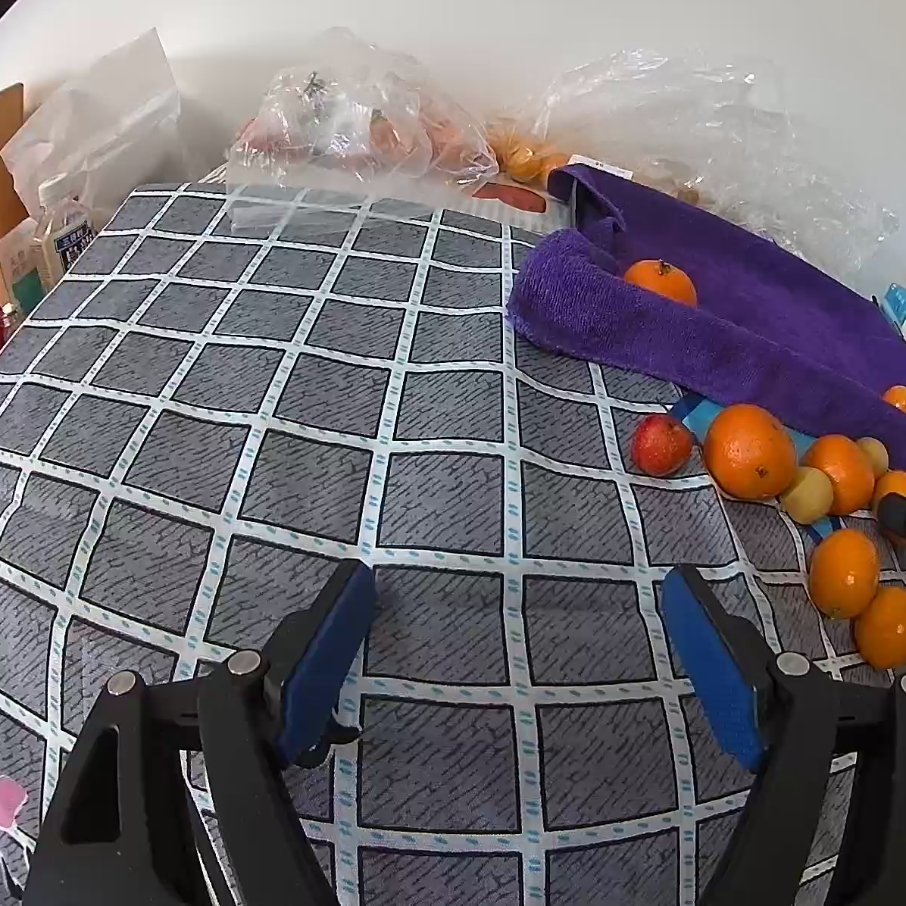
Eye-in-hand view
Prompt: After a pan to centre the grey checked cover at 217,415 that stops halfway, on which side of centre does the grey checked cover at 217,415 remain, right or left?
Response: Left.

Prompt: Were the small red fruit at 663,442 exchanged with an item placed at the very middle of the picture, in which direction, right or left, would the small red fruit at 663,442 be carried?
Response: Left.

